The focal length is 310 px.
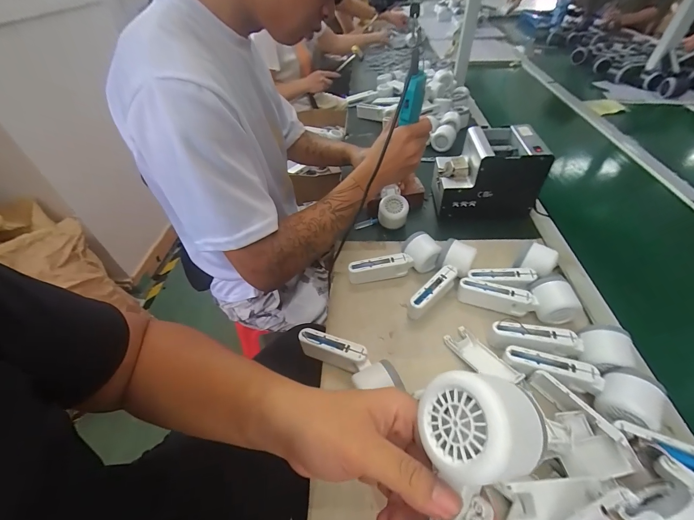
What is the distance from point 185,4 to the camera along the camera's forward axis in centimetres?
41.5

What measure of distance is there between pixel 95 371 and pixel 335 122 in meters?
1.249

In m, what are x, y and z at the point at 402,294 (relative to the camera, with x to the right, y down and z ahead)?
(0.095, 0.059, 0.530)

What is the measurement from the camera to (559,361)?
0.395 metres

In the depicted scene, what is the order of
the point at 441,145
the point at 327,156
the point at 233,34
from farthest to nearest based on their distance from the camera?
the point at 441,145, the point at 327,156, the point at 233,34

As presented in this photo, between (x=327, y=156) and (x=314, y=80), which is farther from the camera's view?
(x=314, y=80)

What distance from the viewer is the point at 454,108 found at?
92.6 centimetres

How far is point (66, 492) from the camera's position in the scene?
0.330 m

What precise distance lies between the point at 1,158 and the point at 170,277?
0.731 metres

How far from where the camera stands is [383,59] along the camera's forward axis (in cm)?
151.4

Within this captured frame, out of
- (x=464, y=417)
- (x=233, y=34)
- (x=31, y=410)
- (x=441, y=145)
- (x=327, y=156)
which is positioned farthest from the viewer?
(x=441, y=145)

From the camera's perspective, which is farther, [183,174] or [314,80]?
[314,80]

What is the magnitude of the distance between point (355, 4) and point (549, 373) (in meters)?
2.045

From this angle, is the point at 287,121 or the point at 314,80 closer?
the point at 287,121

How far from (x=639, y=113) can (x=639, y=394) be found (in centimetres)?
121.5

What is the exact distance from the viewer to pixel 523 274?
0.496 meters

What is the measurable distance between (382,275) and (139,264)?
1.488 meters

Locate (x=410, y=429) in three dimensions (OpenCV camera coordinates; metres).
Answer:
(0.044, 0.119, 0.217)

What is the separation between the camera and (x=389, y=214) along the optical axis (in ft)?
1.983

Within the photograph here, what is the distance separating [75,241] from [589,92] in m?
1.948

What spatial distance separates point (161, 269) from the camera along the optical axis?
1561mm

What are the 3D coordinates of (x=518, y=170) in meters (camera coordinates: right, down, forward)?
(0.312, -0.163, 0.565)

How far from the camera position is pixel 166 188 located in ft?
1.454
